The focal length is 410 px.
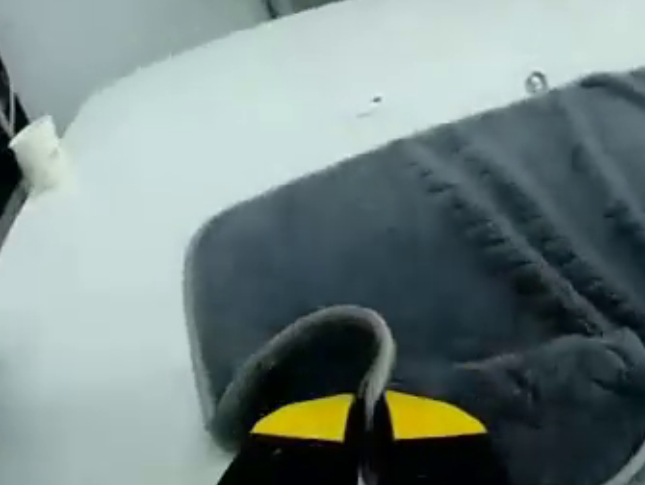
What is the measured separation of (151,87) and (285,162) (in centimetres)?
50.1

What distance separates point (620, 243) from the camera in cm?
19.4

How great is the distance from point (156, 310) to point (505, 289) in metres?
0.217

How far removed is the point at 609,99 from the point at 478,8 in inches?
16.70

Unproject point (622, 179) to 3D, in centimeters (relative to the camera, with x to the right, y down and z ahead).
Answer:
(21.0, -4.1, 22.8)

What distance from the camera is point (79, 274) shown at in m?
0.310

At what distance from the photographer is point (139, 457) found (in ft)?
0.591

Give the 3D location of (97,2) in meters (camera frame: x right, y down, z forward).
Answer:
(-1.380, -1.363, 1.834)

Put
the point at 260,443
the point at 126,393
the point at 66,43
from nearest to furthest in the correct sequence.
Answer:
the point at 260,443 < the point at 126,393 < the point at 66,43

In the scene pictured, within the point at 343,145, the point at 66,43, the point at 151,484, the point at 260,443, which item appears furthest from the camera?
the point at 66,43

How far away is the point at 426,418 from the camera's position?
92 mm

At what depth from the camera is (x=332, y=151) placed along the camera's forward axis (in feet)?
1.134

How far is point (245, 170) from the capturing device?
0.359m

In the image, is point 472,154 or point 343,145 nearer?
point 472,154

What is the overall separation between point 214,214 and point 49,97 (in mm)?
2487

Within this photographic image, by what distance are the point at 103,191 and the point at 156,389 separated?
28.9 centimetres

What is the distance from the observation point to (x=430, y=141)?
0.315m

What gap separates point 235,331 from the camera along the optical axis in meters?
0.223

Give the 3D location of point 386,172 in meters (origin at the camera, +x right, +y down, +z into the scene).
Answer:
(0.047, -0.052, 0.298)

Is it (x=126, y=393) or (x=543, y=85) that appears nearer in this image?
(x=126, y=393)

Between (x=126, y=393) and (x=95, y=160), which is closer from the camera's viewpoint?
(x=126, y=393)

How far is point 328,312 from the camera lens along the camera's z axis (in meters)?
0.204

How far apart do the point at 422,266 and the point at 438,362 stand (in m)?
0.063
